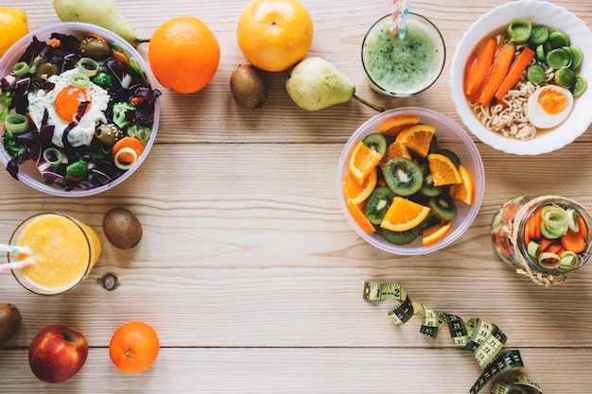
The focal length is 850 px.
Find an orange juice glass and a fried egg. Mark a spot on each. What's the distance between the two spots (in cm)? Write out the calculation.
Orange juice glass: at (55, 252), depth ≈ 94.6 cm
Fried egg: at (68, 109), depth ≈ 94.1 cm
Difference across the image ≈ 16.0 cm
Depth difference = 94.6 - 94.1 = 0.5 cm
Distance = √(difference across the image² + depth difference²) = √(16.0² + 0.5²) = 16.0 cm
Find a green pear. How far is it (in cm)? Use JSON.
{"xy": [321, 85], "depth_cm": 95.9}
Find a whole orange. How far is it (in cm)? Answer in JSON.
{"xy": [183, 54], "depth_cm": 93.3}
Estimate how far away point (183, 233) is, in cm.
100.8
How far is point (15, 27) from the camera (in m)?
0.968
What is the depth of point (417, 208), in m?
0.963
